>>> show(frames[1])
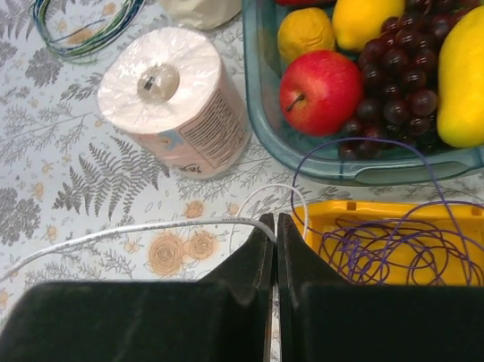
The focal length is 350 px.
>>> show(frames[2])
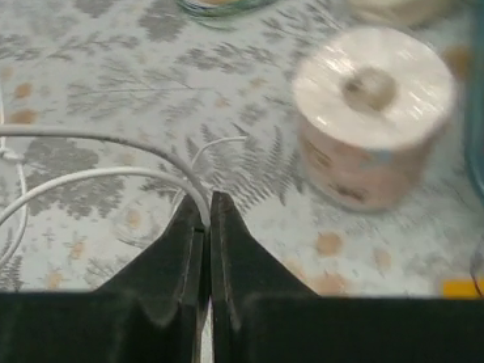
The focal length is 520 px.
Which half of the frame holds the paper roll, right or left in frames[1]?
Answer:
Left.
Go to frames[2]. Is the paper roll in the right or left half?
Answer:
Right.
